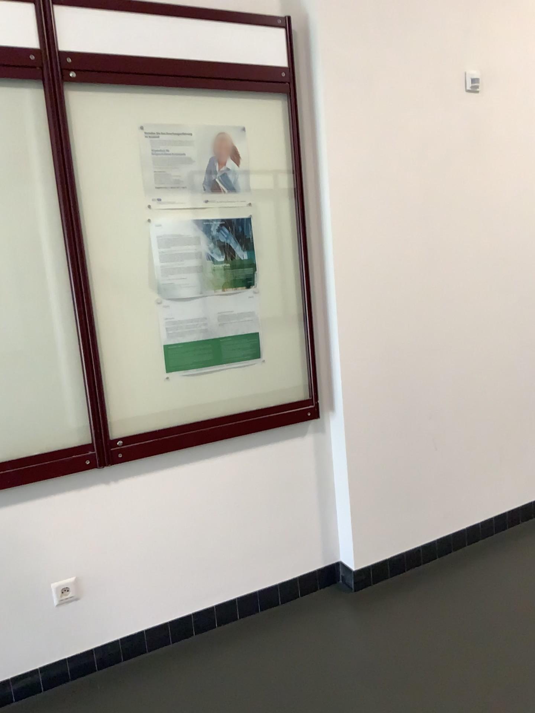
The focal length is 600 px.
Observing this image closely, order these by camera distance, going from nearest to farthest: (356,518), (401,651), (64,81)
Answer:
(64,81), (401,651), (356,518)

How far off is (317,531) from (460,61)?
7.21 feet

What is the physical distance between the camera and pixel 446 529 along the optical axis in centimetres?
291

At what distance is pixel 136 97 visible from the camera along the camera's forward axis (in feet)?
6.90

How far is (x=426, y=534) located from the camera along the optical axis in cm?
286

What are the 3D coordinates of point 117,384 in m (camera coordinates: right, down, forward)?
(-0.55, 0.11, 2.18)

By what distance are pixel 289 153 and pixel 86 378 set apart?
1.20 meters

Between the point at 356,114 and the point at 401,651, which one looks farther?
the point at 356,114

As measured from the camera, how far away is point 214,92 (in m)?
2.21

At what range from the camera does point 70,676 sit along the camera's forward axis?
2203 mm

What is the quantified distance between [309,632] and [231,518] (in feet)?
1.77

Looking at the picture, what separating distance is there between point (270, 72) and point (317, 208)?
0.55 m

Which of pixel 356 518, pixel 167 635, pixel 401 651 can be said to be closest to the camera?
pixel 401 651

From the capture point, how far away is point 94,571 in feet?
7.31

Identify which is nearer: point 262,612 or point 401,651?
point 401,651

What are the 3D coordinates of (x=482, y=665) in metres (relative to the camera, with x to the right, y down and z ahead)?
(0.75, 1.10, 2.11)

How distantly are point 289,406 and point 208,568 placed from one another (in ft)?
2.43

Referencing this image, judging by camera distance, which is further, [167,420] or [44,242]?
[167,420]

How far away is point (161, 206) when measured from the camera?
2.18 meters

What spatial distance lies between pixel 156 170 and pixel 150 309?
0.50 m

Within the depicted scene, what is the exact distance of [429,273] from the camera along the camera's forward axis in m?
2.70

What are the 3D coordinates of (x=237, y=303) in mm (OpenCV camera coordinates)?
(-126, -201, 2365)

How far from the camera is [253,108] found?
7.57 ft
